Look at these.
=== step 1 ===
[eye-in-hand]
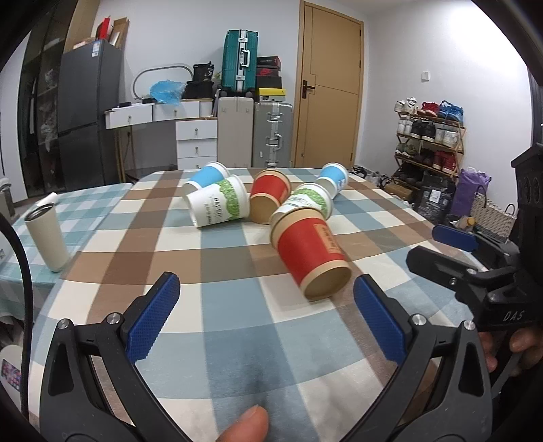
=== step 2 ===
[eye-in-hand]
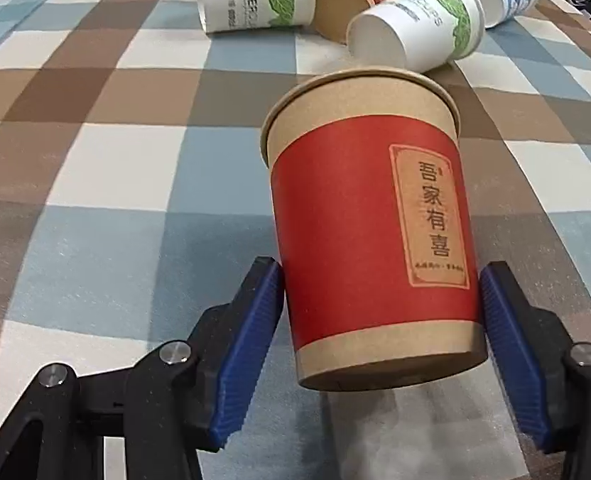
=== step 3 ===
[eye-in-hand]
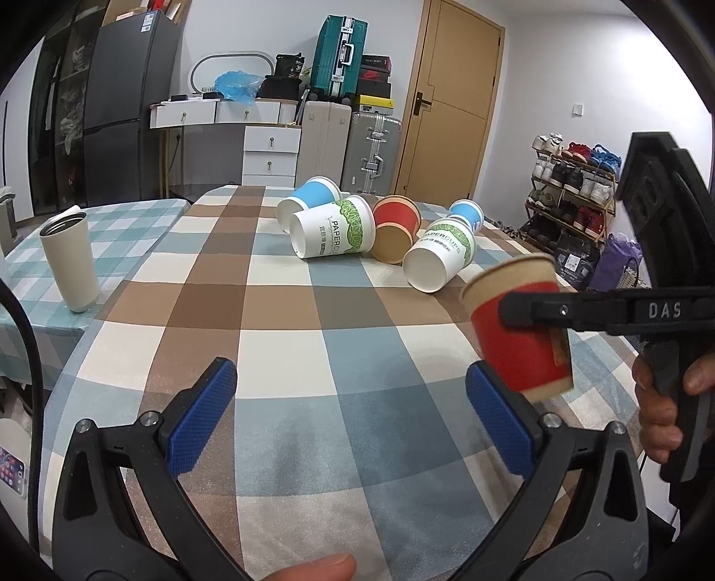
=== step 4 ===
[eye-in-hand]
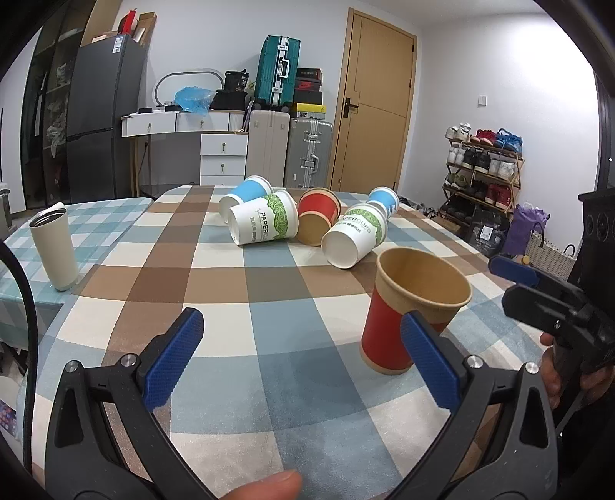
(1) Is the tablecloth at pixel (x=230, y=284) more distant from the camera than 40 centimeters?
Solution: no
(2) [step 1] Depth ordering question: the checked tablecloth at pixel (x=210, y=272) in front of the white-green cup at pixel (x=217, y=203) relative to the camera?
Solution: yes
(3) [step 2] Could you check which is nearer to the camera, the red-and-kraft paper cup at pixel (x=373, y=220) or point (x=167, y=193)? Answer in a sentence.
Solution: The closer one is the red-and-kraft paper cup at pixel (x=373, y=220).
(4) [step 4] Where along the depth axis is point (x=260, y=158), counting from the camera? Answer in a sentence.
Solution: It's 171.7 centimeters away.
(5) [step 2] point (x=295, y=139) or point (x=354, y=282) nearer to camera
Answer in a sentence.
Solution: Point (x=354, y=282) is nearer the lens.
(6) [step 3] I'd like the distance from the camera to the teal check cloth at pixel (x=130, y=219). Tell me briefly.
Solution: About 60.0 centimeters.
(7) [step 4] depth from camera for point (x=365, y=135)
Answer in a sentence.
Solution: That's 263.2 centimeters.
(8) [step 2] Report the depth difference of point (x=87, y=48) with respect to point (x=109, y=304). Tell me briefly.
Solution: 14.8 centimeters behind.
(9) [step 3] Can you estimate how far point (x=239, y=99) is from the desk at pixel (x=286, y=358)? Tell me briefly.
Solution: roughly 179.4 centimeters
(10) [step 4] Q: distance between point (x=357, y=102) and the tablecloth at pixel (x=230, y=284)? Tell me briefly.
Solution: Straight line: 288.3 centimeters.
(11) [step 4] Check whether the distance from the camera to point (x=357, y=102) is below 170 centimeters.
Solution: no
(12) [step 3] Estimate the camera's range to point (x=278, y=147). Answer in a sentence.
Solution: I'd estimate 156.8 centimeters.
